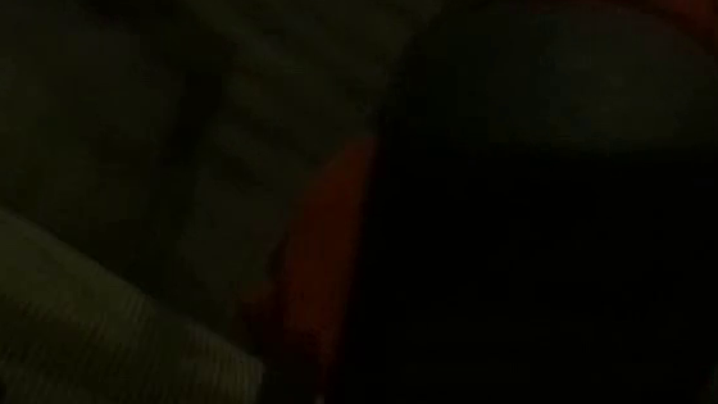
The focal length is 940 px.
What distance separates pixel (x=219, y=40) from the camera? 795 mm.
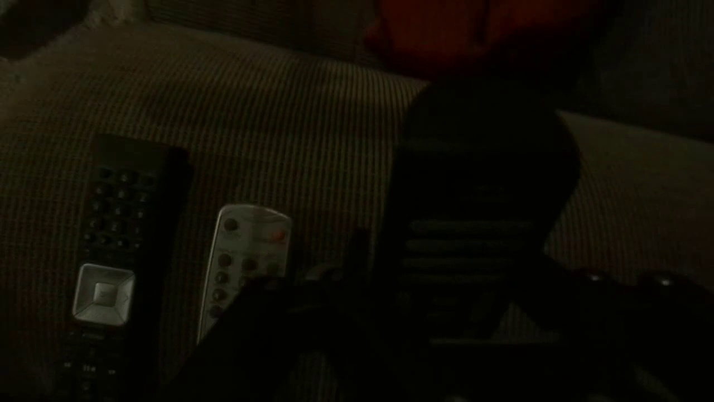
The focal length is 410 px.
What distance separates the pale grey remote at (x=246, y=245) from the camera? 249 mm.
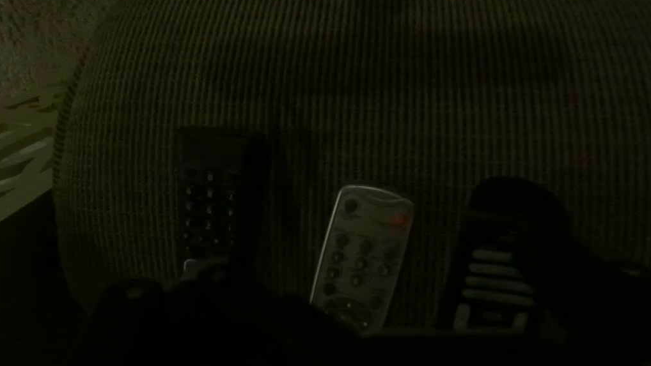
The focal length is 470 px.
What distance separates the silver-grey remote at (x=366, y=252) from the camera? 267 mm.
